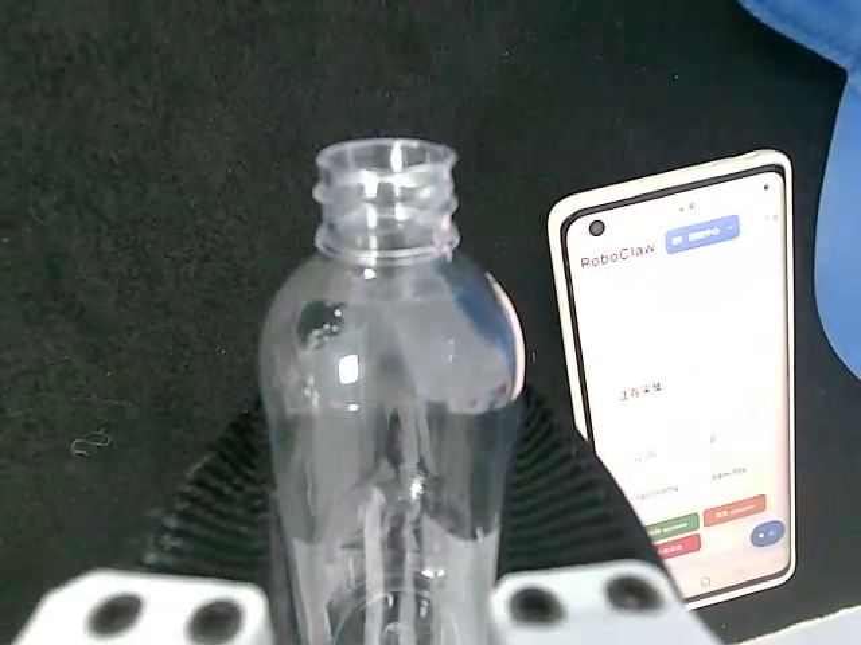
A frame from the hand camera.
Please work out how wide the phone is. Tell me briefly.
Around 7.8 cm, I'd say.
